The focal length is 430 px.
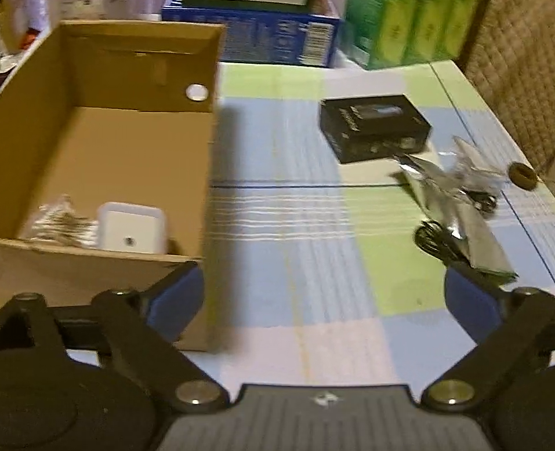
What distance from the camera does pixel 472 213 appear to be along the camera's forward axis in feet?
1.35

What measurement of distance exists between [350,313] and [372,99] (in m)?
0.30

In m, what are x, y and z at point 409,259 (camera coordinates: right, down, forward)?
(0.135, 0.038, 0.435)

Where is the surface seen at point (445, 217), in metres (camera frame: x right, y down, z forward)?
(0.175, -0.005, 0.433)

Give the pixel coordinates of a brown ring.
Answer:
(524, 175)

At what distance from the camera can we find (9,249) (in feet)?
0.78

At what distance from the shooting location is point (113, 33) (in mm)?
456

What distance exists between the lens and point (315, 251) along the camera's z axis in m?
0.43

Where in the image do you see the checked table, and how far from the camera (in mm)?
(308, 213), 465 mm

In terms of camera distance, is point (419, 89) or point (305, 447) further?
point (419, 89)

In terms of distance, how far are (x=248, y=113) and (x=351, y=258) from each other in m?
0.26

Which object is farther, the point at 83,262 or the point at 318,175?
the point at 318,175

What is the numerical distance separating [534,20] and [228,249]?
2.728ft

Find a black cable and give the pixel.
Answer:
(433, 239)

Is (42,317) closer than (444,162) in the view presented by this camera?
Yes

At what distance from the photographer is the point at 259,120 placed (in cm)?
56.1

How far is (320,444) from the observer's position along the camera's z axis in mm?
54

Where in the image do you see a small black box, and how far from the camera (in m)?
(373,126), 0.509 m

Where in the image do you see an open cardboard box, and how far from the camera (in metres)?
(100, 144), 0.492 metres

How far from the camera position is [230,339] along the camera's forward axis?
0.36 meters

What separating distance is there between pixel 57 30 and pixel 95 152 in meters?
0.16

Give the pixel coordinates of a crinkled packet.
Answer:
(59, 222)

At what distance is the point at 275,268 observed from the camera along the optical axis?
415mm
